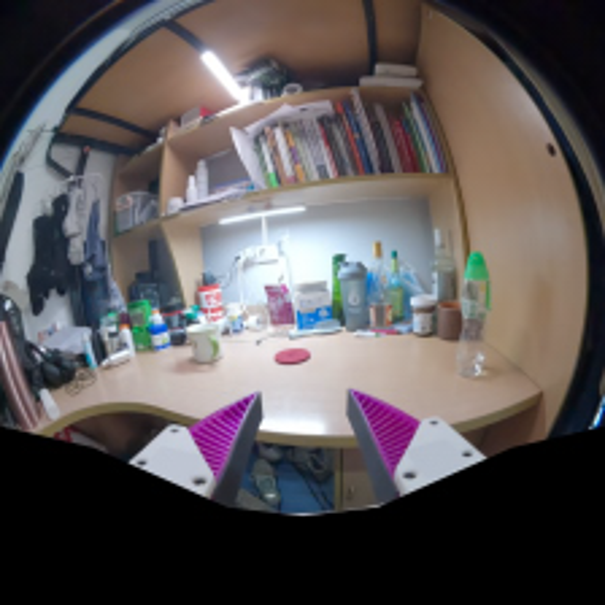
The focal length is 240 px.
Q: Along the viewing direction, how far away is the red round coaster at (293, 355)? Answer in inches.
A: 22.9 inches
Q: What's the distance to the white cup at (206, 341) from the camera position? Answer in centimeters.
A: 56.5 centimeters
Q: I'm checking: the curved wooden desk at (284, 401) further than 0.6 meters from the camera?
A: nope
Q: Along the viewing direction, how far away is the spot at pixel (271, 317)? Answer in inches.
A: 36.3 inches
